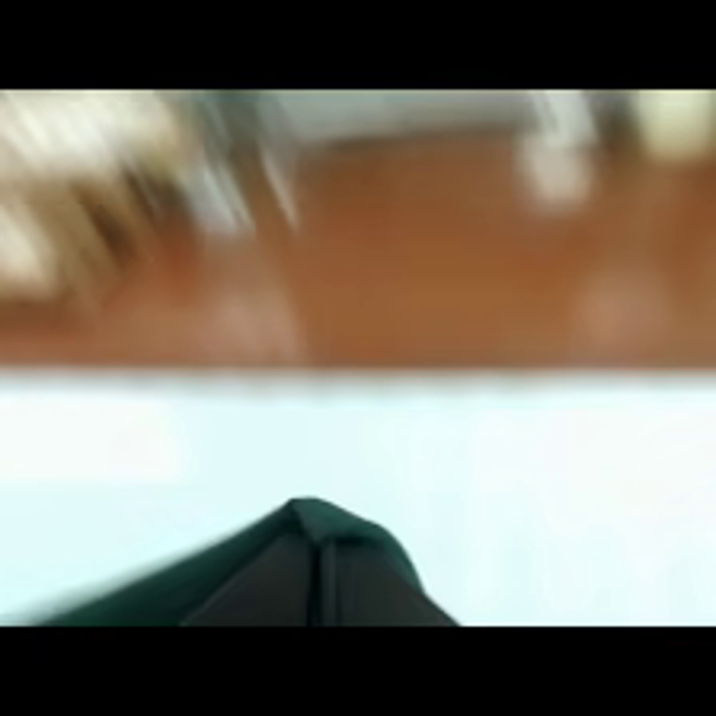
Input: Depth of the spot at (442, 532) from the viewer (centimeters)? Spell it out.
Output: seventy-five centimetres
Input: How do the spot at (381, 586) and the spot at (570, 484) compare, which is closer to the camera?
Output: the spot at (381, 586)
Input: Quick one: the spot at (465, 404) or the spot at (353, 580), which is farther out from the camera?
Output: the spot at (465, 404)
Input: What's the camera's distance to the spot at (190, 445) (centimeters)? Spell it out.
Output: eighty-nine centimetres
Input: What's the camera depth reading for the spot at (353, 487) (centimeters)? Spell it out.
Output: eighty-one centimetres
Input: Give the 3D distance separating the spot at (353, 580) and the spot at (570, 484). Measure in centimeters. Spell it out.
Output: sixty-seven centimetres
